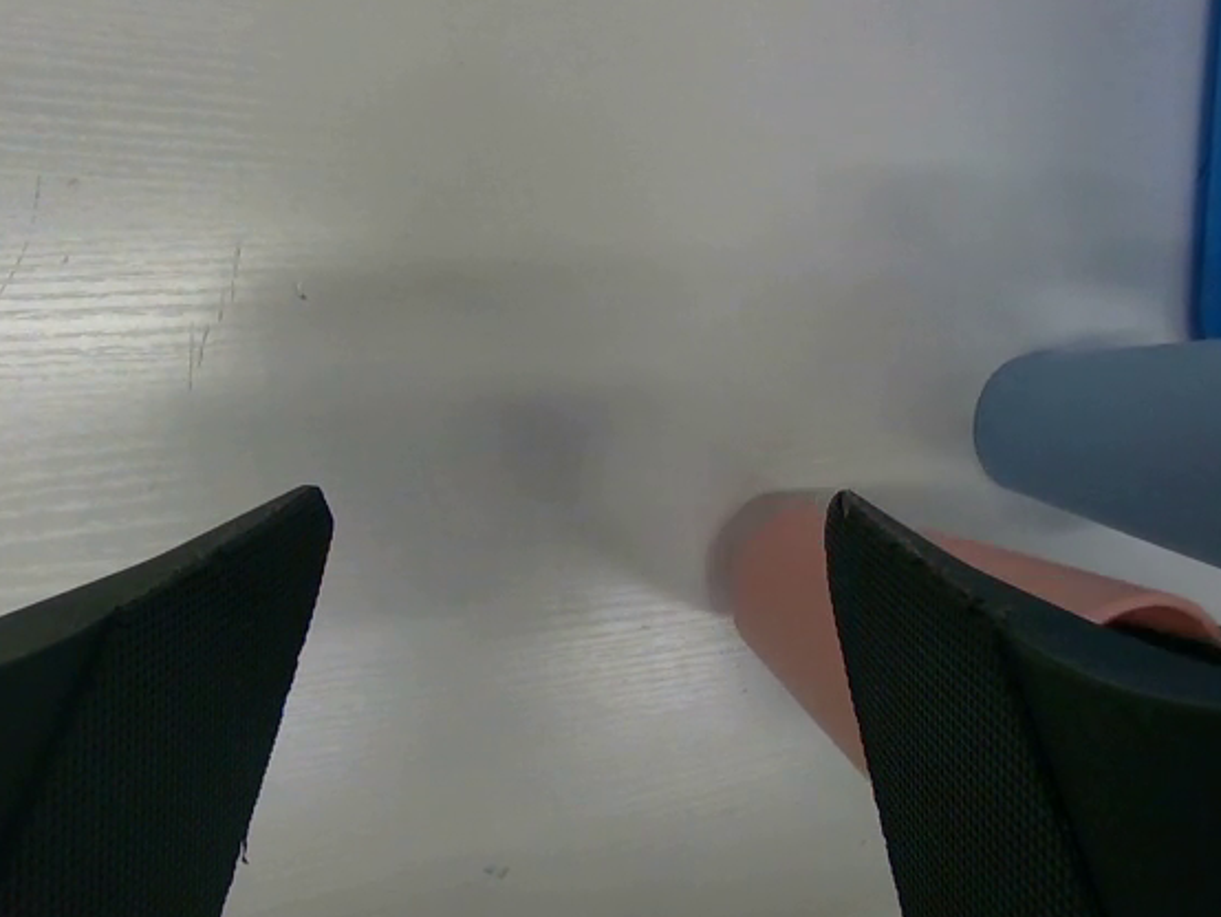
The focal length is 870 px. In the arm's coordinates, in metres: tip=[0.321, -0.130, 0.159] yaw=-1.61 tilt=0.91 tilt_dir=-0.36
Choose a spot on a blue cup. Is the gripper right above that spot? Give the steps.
Blue cup: at (1175, 444)
Where the gripper would land: (420, 440)
Gap right in the image ≈ 0.221 m
Gap up in the image ≈ 0.002 m
Image right, in the arm's axes = (cos(yaw), sin(yaw)) = (cos(-1.61), sin(-1.61)) = (-0.039, -0.999)
Image up, in the arm's axes = (-sin(yaw), cos(yaw)) = (0.999, -0.039)
Move = gap right × image right + gap up × image up = 0.221 × (-0.039, -0.999) + 0.002 × (0.999, -0.039) = (-0.007, -0.221) m
Goal = tip + move = (0.321, -0.130) + (-0.007, -0.221) = (0.314, -0.351) m
Distance to move = √((-0.007)² + (-0.221)²) = 0.221 m
Lined up (within 0.02 m)? 0.221 ≥ 0.02, so no
